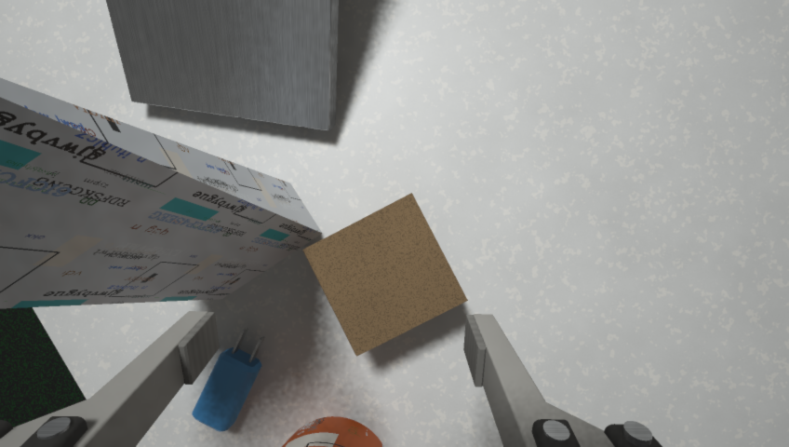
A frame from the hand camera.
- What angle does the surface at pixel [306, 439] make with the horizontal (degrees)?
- roughly 84°
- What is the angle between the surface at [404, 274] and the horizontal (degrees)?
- roughly 0°
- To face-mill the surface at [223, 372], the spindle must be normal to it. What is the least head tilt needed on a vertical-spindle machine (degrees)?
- roughly 0°
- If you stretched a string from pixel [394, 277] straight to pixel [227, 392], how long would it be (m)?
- roughly 0.13 meters
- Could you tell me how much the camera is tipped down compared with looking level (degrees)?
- roughly 87°
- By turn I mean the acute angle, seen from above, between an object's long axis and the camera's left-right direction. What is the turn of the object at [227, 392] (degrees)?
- roughly 64°
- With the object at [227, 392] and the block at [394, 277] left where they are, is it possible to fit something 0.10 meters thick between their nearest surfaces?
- no
